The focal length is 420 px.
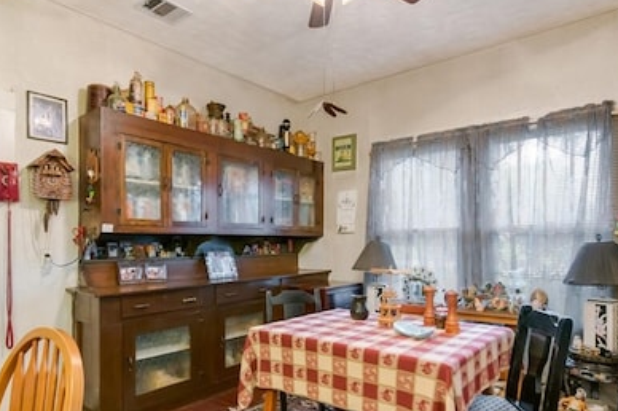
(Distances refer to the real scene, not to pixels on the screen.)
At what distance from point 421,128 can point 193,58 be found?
2.19 meters

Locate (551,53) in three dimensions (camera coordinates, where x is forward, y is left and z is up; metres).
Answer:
(3.43, -1.87, 1.15)

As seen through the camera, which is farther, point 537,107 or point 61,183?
point 537,107

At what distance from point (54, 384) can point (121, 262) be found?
7.24 ft

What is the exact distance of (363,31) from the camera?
339 cm

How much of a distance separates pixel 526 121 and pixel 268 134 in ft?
7.66

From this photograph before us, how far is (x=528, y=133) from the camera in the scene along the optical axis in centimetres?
344

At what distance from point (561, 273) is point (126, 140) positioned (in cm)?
336

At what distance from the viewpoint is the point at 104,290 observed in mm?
2814

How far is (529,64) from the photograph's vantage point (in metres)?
3.53

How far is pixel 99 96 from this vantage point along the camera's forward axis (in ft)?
9.96

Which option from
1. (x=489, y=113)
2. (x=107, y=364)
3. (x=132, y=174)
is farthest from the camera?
(x=489, y=113)

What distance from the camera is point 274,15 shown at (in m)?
3.15

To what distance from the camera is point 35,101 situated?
2829 mm

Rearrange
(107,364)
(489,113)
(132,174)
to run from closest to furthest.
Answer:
(107,364) → (132,174) → (489,113)

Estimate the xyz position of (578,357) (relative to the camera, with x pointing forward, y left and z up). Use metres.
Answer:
(2.81, -1.82, -1.04)

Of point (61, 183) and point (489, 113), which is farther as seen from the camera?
point (489, 113)

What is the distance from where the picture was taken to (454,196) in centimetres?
377

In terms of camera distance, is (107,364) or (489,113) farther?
(489,113)

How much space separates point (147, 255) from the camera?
331 centimetres

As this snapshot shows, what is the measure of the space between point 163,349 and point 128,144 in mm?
1533

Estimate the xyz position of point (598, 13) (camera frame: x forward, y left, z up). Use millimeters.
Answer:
(3245, -2081, 1364)

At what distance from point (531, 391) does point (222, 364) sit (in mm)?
2293
